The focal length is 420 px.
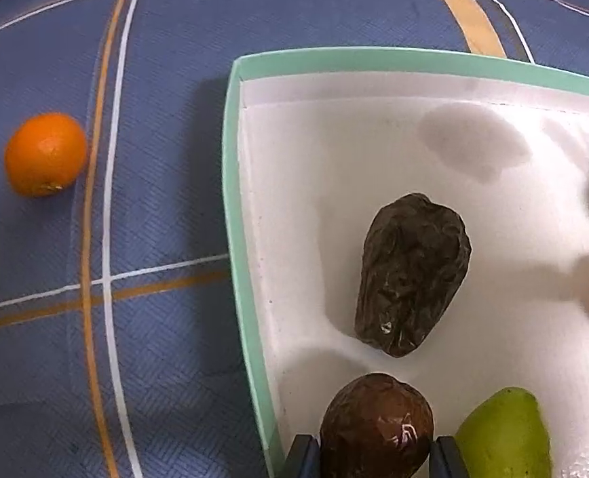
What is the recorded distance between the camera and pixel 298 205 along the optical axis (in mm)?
167

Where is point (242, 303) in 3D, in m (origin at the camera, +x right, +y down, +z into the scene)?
(-0.016, 0.019, 0.123)

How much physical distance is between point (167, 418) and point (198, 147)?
0.113m

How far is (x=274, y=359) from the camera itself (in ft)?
0.460

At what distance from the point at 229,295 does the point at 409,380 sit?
0.241 feet

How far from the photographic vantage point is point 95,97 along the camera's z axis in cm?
19.3

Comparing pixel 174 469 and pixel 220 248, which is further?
pixel 220 248

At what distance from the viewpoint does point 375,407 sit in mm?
104

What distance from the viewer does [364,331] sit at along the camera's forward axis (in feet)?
0.438

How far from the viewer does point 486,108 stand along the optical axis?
0.199 m

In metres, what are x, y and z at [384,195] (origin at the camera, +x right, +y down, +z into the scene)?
(0.037, -0.019, 0.171)

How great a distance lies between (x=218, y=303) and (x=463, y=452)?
0.100 meters

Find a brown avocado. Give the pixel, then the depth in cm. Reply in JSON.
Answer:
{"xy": [376, 443], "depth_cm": 9.8}

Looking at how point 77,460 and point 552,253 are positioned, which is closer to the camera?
point 77,460

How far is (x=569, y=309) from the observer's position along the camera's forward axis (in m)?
0.153

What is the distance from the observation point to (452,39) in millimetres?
215

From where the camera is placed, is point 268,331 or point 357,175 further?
point 357,175

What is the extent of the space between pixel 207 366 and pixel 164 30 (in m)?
0.188
